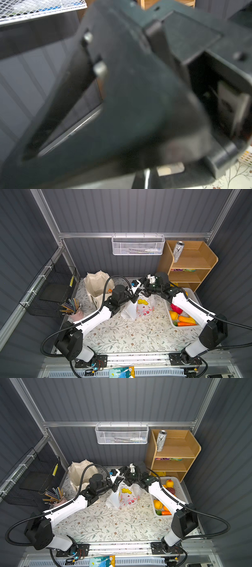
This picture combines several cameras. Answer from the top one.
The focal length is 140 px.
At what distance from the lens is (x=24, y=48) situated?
0.394 meters

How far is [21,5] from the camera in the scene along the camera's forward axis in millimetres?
279

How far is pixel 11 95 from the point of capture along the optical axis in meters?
0.410

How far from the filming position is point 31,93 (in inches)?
17.33

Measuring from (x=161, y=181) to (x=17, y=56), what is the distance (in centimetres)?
44.2

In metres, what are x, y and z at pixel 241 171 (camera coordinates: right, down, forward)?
(0.292, 0.182, 0.311)

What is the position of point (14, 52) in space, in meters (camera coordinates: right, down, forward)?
(-0.274, -0.098, 0.382)

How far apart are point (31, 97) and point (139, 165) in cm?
48.1

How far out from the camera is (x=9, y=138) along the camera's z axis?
0.439m

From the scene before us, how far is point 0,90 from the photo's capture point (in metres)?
0.390

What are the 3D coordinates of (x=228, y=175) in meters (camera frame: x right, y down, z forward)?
(0.256, 0.188, 0.312)

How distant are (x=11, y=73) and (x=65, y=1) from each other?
22.5cm

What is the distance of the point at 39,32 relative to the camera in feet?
1.326

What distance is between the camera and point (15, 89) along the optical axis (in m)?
0.410

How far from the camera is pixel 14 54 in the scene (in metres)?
0.384
